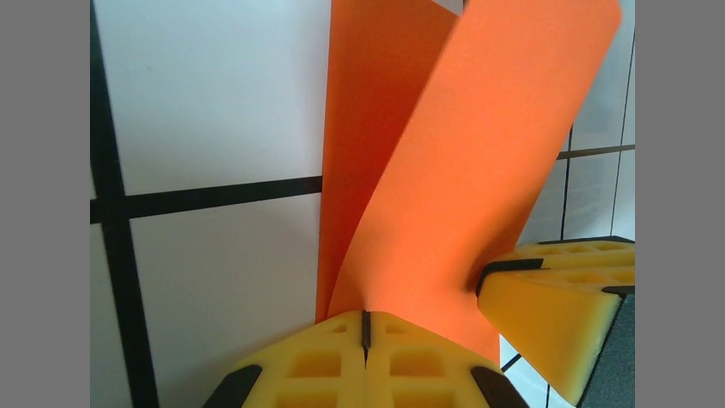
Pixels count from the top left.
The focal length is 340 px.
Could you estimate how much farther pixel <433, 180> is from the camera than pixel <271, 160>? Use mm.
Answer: 28 millimeters.
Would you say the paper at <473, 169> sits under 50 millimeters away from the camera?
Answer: Nope.
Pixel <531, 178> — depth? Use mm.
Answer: 136 millimeters.
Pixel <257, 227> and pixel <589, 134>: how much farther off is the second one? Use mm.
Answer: 124 millimeters.
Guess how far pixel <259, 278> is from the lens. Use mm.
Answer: 74 millimeters.
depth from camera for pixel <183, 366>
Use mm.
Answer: 66 millimeters.
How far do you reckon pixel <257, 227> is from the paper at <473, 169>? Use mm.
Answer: 72 millimeters.
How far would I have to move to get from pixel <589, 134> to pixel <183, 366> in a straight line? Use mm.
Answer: 226 millimeters.
